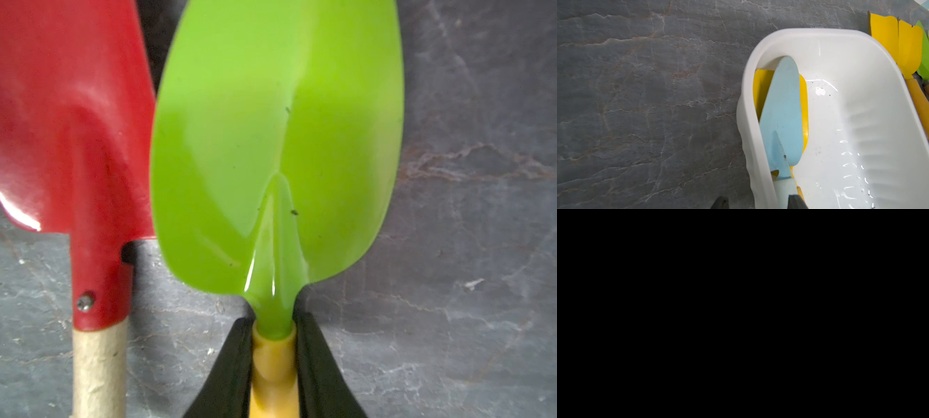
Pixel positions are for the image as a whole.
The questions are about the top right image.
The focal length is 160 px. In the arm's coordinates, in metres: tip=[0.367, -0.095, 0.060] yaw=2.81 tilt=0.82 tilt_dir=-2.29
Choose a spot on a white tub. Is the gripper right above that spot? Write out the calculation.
White tub: at (847, 125)
Where the gripper would land: (754, 207)
Error right in the image ~ 0.141 m
Error up in the image ~ 0.066 m
Image right, in the arm's axes = (cos(yaw), sin(yaw)) = (cos(2.81), sin(2.81)) = (-0.946, 0.326)
Image up, in the arm's axes = (-sin(yaw), cos(yaw)) = (-0.326, -0.946)
Move = error right * image right + error up * image up = 0.141 * (-0.946, 0.326) + 0.066 * (-0.326, -0.946) = (-0.155, -0.016) m
New position = tip + move = (0.367, -0.095) + (-0.155, -0.016) = (0.212, -0.111) m
Length of the move = sqrt((-0.155)**2 + (-0.016)**2) = 0.156 m
Lined up (within 0.02 m)? 0.156 >= 0.02, so no
